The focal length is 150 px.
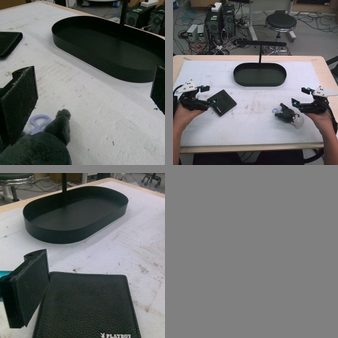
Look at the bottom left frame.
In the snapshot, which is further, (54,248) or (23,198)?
(23,198)

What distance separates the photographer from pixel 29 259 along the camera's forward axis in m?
0.087

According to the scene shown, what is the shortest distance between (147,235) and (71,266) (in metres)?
0.195

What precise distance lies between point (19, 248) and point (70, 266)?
0.099 meters

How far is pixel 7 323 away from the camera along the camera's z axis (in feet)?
0.569

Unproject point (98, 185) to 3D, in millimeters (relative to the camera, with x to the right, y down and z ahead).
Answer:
(65, -280, 589)

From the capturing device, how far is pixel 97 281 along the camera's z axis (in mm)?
208

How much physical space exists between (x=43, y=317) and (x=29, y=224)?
0.177 m

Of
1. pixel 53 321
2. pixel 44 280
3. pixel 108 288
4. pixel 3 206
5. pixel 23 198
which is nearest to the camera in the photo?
pixel 44 280

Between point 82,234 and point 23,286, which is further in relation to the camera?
point 82,234

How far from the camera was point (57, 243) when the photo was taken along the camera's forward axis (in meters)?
0.285

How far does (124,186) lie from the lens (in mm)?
601

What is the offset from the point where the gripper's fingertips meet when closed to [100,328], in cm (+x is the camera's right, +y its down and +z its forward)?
(0.0, 7.2, 4.9)

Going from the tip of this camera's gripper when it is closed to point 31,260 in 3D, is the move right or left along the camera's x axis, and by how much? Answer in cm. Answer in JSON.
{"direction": "left", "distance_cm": 4.8}

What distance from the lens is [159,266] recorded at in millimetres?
254

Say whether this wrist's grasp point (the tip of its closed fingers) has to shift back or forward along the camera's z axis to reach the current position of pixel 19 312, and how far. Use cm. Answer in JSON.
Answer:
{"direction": "back", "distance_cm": 4.2}

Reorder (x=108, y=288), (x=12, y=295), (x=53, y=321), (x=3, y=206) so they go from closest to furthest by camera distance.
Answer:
(x=12, y=295) → (x=53, y=321) → (x=108, y=288) → (x=3, y=206)

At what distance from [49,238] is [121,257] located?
13.6 cm

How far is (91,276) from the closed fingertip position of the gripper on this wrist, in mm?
105

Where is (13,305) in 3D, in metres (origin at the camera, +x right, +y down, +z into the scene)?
(-0.031, 0.022, 0.069)

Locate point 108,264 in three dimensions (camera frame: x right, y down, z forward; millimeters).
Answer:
(46, 15, 253)

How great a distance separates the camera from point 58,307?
17.8cm

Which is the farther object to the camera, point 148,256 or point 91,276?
point 148,256

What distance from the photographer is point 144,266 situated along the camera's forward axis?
0.253 m

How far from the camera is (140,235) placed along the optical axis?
329mm

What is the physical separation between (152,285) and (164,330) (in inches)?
2.66

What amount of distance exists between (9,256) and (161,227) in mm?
345
